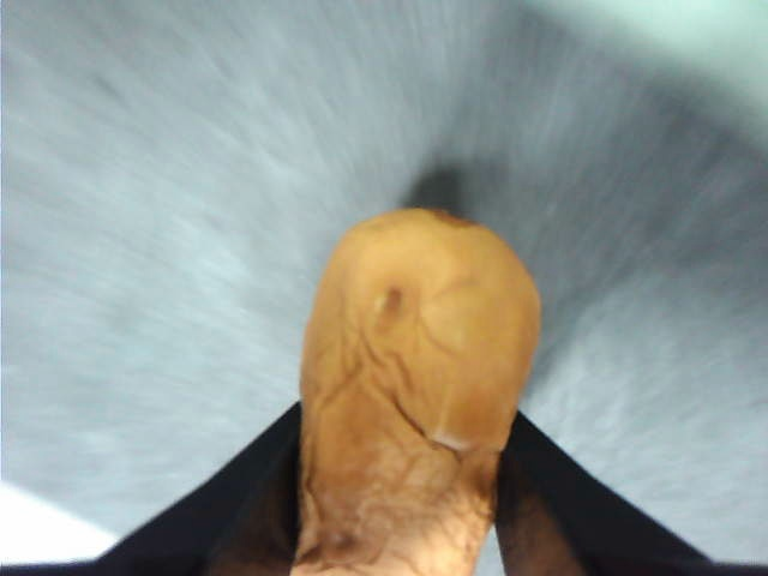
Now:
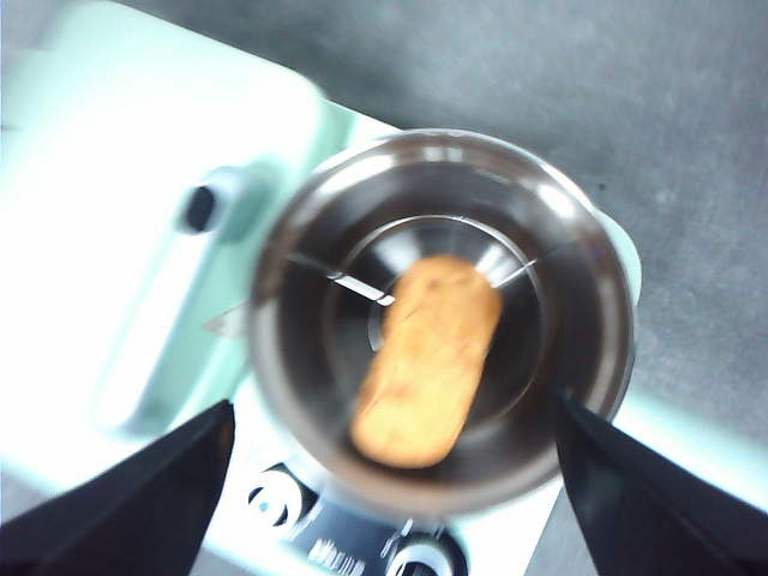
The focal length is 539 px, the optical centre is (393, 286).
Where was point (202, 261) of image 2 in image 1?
out of view
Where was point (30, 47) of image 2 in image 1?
out of view
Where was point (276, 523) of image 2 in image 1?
out of view
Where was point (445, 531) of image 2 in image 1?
out of view
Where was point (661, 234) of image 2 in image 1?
out of view
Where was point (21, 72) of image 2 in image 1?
out of view
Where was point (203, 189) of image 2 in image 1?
out of view
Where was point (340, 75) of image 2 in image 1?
out of view
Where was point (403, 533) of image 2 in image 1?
out of view
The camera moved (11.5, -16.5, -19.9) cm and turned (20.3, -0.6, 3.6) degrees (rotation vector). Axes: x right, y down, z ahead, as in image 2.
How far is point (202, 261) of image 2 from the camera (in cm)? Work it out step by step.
Match in image 1: out of view, so can't triangulate
Depth ≈ 23.7 cm
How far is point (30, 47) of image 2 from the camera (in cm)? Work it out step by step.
Match in image 1: out of view, so can't triangulate
Depth ≈ 31.0 cm
